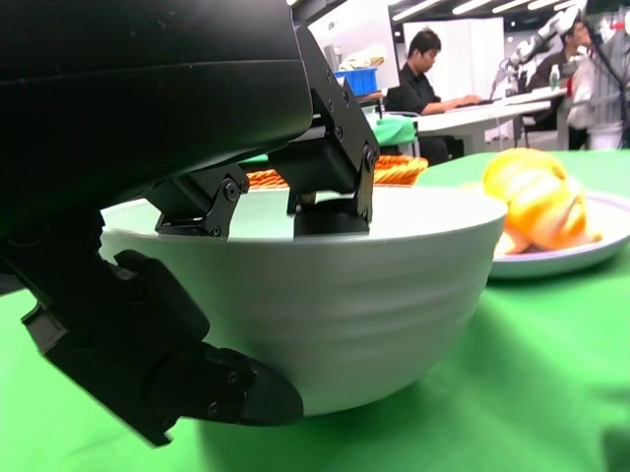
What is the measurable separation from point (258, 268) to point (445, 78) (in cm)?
495.2

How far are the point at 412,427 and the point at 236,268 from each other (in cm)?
13.5

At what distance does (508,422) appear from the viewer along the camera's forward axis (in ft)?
0.573

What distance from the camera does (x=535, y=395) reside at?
0.186 m

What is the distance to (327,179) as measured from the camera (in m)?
0.111

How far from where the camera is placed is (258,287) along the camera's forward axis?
9.8cm

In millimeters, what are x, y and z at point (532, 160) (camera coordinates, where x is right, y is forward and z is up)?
(168, 307, 61)

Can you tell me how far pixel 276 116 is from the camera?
69 millimetres

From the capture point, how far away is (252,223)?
22.2 centimetres

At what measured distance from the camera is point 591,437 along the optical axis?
160 mm

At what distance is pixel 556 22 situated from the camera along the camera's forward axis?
6.978ft

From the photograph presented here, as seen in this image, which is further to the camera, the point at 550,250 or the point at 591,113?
the point at 591,113

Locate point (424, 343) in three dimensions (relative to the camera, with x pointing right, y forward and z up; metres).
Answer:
(0.040, 0.151, -0.042)

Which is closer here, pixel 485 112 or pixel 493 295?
pixel 493 295
